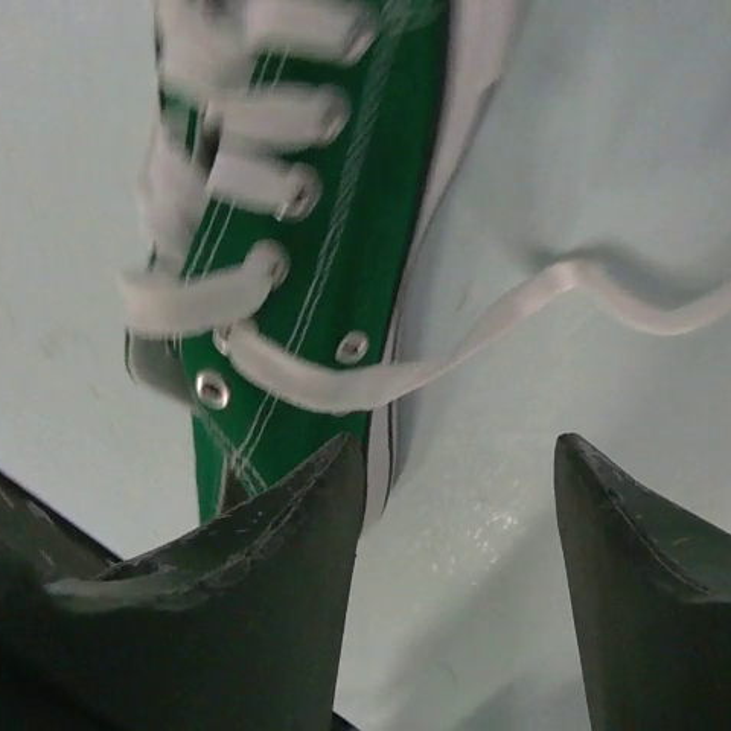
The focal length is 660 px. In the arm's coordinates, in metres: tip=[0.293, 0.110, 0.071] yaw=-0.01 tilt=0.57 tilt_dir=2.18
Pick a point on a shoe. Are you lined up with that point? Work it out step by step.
Shoe: pixel (325, 92)
Spot straight below the gripper: (527, 343)
Offset right in the picture ≈ -0.033 m
Offset up in the picture ≈ 0.075 m
Picture right, in the arm's axes = (cos(yaw), sin(yaw)) = (cos(-0.01), sin(-0.01)) = (1.000, -0.010)
Picture up, in the arm's axes = (-sin(yaw), cos(yaw)) = (0.010, 1.000)
Move = offset right × picture right + offset up × picture up = -0.033 × (1.000, -0.010) + 0.075 × (0.010, 1.000) = (-0.032, 0.075) m
New position = tip + move = (0.293, 0.110) + (-0.032, 0.075) = (0.261, 0.185) m
Length of the move = √((-0.032)² + 0.075²) = 0.082 m
Lined up (within 0.02 m)? 0.082 ≥ 0.02, so no
